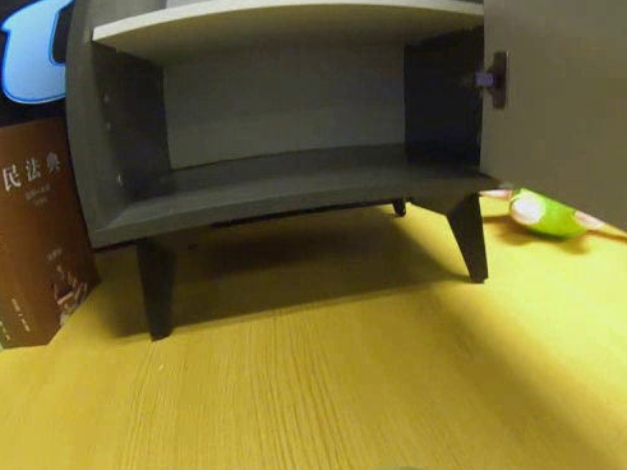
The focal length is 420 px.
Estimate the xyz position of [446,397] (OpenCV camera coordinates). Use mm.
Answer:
(89, 125, 246)

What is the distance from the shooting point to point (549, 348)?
279 mm

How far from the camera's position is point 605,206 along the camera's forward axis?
0.208 meters

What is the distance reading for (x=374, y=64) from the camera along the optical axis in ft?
1.818

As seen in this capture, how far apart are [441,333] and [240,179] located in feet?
0.846

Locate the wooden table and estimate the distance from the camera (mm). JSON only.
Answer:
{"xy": [198, 415], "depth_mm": 260}

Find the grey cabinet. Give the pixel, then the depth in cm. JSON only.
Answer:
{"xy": [280, 188], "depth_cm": 34.5}

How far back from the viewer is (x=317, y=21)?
36.2cm

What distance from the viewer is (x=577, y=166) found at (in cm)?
22.8

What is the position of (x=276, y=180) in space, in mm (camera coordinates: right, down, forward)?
(-35, -58, 378)

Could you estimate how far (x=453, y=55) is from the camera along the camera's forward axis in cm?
39.4

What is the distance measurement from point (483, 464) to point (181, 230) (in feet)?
1.028

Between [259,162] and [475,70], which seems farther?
[259,162]

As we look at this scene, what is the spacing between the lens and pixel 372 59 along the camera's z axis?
1.807 feet

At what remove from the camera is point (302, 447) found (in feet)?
0.722

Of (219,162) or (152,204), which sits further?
(219,162)

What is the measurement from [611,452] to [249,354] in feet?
0.945

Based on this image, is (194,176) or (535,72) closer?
(535,72)

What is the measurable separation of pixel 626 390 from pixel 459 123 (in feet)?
1.115
